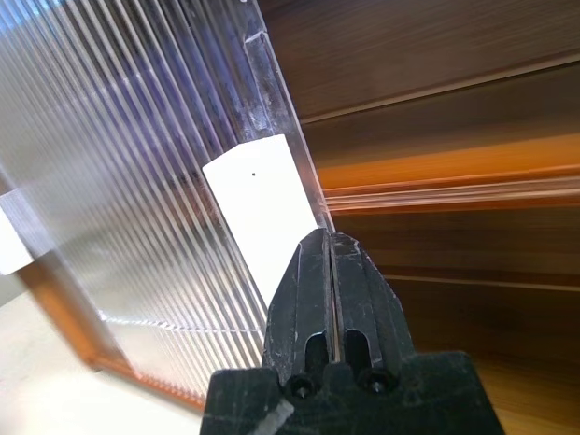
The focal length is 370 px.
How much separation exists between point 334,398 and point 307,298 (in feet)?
0.08

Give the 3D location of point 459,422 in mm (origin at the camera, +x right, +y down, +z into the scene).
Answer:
(26, 31, 55)

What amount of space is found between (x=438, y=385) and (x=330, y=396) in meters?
0.02

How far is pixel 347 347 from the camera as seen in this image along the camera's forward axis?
0.07 meters

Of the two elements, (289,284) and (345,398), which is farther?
(289,284)

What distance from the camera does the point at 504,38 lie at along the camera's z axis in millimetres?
132

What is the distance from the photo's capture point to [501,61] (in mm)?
136

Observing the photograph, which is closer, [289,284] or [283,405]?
[283,405]

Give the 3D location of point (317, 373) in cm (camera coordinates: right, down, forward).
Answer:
(0.5, 2.9, 6.8)

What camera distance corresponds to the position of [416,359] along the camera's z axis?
2.52 inches

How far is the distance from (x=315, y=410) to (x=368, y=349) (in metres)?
0.02

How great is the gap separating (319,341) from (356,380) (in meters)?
0.01

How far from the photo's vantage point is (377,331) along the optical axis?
0.232ft

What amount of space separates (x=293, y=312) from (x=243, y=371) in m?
0.02

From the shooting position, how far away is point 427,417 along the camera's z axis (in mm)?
56

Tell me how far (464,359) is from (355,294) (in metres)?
0.02

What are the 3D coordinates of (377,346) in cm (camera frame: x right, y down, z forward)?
(1.6, 2.4, 6.9)

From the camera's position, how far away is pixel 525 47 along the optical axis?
0.427ft

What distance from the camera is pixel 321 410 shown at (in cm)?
5.7

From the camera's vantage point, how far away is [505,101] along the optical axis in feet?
0.47
